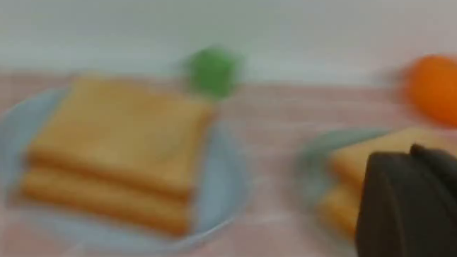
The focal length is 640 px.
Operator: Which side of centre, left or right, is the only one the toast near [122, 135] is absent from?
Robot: right
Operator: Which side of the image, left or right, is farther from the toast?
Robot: right
